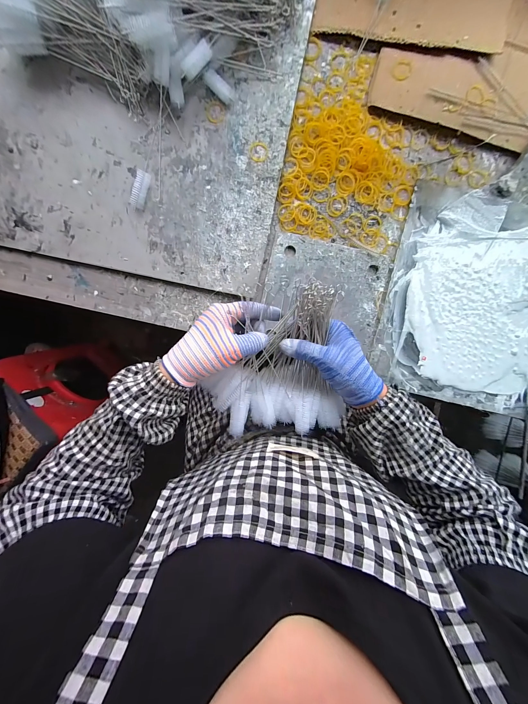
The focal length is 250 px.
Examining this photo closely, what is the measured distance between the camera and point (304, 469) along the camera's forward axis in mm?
288

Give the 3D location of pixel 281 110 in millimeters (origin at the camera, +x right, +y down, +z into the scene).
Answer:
(26, -368, 385)

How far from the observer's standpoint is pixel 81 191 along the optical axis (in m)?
0.39

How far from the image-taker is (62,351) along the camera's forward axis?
833mm

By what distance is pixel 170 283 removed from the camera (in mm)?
422

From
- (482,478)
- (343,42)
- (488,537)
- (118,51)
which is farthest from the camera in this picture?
(343,42)

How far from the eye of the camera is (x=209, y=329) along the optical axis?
29.1cm

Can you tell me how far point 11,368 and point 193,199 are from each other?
0.68 m

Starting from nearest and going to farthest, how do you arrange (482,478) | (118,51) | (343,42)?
1. (482,478)
2. (118,51)
3. (343,42)

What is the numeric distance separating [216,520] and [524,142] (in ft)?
2.18

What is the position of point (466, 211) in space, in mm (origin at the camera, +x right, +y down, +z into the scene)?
(320, -223, 400)

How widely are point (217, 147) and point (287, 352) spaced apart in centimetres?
33.8

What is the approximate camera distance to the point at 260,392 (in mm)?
358

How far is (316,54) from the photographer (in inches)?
15.21

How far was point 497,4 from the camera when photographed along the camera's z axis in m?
0.36

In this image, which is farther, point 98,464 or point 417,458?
point 417,458

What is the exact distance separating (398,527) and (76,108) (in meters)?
0.68

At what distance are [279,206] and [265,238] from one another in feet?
0.20

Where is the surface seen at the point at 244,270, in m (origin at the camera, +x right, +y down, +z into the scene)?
(-0.032, -0.131, 0.410)

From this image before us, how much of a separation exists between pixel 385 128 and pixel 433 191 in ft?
0.41

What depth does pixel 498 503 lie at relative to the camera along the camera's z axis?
11.95 inches

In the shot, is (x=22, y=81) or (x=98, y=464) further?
(x=22, y=81)

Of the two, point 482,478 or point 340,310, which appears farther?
point 340,310
